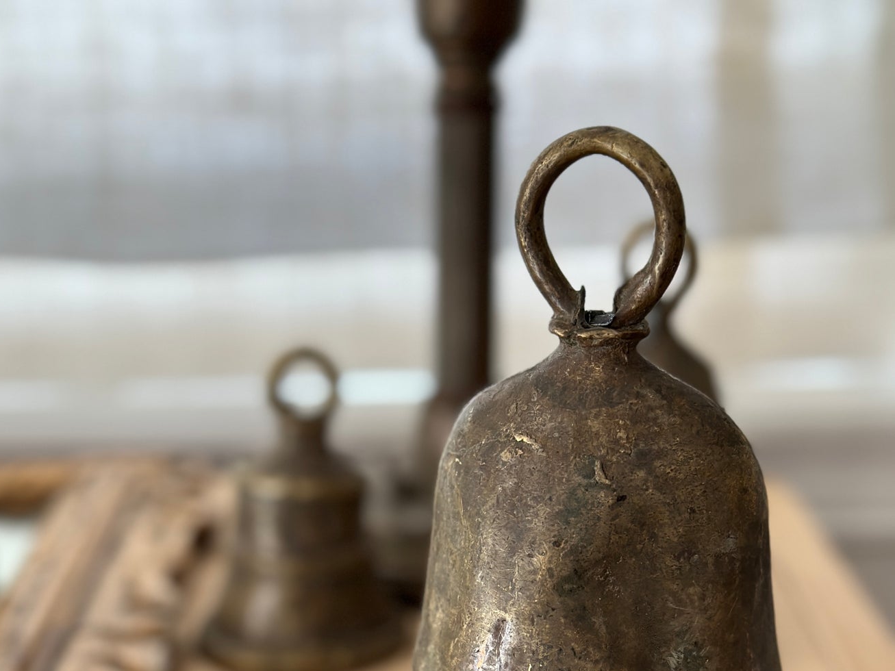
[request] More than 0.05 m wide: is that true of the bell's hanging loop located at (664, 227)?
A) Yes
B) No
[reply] B) No
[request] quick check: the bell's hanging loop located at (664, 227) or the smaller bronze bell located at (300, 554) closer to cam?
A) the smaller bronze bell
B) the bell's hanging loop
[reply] B) the bell's hanging loop
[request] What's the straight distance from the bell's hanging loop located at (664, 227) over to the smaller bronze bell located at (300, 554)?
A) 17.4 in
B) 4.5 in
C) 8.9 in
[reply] C) 8.9 in
